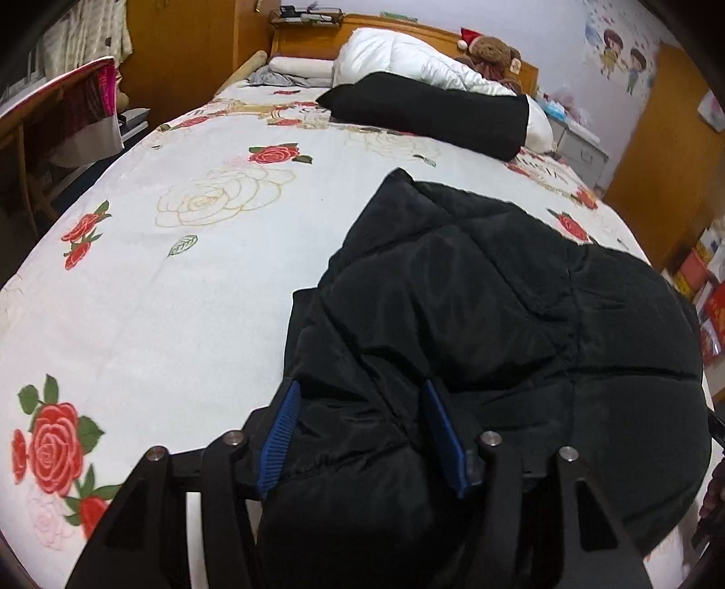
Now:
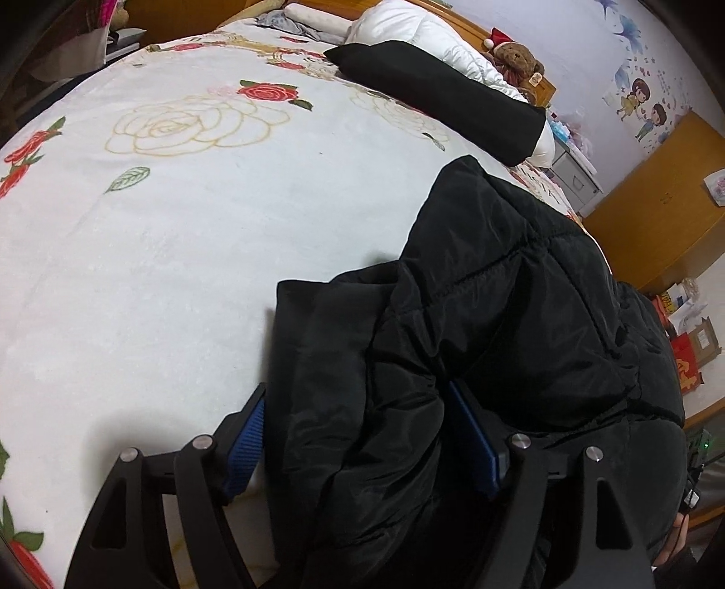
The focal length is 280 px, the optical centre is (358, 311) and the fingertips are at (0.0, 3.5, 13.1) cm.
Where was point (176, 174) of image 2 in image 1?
[217, 237]
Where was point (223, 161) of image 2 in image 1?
[250, 222]
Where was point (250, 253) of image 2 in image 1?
[279, 282]
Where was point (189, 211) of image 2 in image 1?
[232, 261]
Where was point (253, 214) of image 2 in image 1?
[278, 256]
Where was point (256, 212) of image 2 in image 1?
[280, 255]
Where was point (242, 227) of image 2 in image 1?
[272, 267]
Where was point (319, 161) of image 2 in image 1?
[322, 207]
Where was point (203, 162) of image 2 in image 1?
[235, 225]
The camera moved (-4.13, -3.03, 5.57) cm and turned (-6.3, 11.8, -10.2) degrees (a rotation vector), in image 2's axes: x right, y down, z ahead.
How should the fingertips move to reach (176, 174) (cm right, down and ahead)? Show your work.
Match in image 1: (217, 237)
Lens distortion: too large to triangulate
Depth ≈ 15.4 cm
Right of the camera ≈ -13.3 cm
Down from the camera ≈ -10.0 cm
Offset = (right, down, depth) - fingertips = (-13.3, -10.0, 15.4) - (0.0, 3.5, 13.1) = (-13.3, -13.5, 2.3) cm
Between the fingers? no
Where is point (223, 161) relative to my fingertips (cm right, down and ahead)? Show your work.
Match in image 1: (250, 222)
Lens distortion: too large to triangulate
Depth ≈ 17.8 cm
Right of the camera ≈ -10.6 cm
Down from the camera ≈ -11.8 cm
Offset = (right, down, depth) - fingertips = (-10.6, -11.8, 17.8) - (0.0, 3.5, 13.1) = (-10.6, -15.3, 4.7) cm
Between the fingers? no
